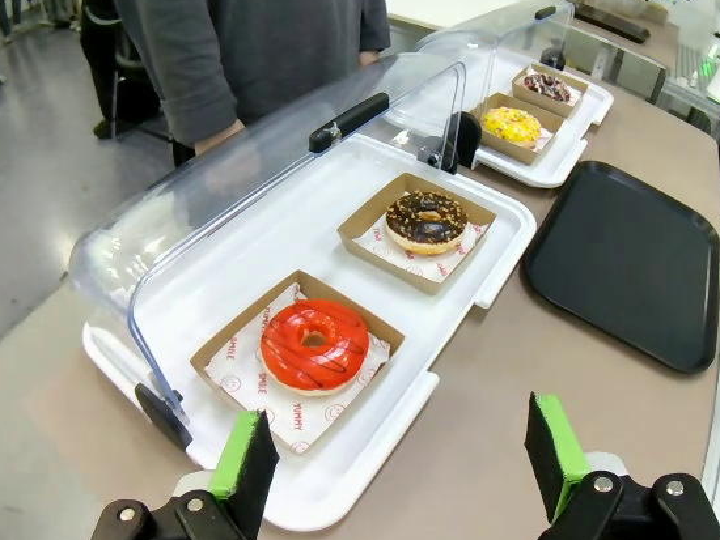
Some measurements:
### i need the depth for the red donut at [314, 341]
41.3 centimetres

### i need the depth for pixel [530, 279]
50.7 centimetres

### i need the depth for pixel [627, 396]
41.8 centimetres

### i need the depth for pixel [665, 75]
146.8 centimetres

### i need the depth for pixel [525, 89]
79.6 centimetres

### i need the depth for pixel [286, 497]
33.7 centimetres

